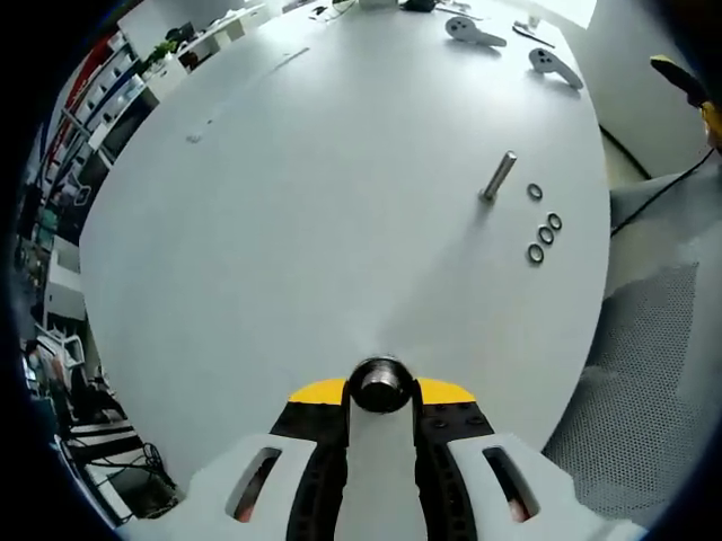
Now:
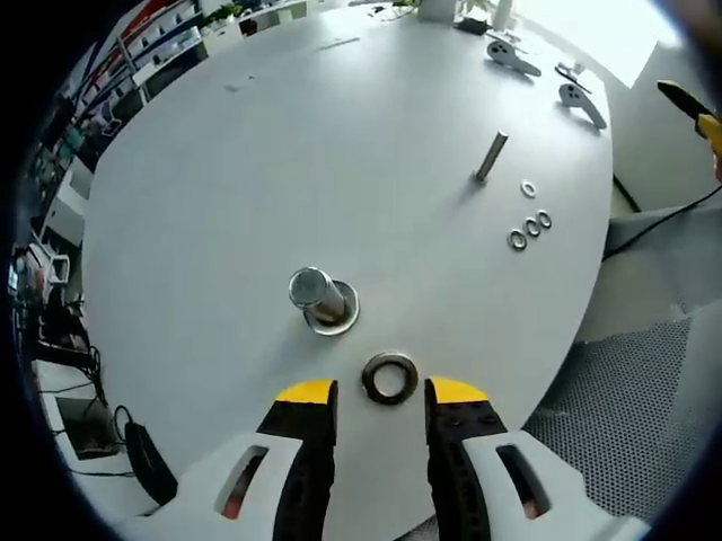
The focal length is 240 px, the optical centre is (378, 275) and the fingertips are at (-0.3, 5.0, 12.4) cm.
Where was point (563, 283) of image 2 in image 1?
[580, 281]
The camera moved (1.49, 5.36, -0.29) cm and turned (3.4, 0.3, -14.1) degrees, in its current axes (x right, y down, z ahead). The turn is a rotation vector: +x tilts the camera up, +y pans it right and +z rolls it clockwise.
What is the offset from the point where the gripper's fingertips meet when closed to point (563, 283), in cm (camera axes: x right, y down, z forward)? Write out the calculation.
In image 1: (580, 281)
Lens distortion: too large to triangulate
Depth: about 16.8 cm
Right of the camera: about 16.6 cm
Down from the camera: about 0.7 cm
Offset = (right, down, depth) - fingertips = (16.6, 0.7, 16.8) - (-0.3, 5.0, 12.4) = (16.9, -4.3, 4.4) cm
Between the fingers? no
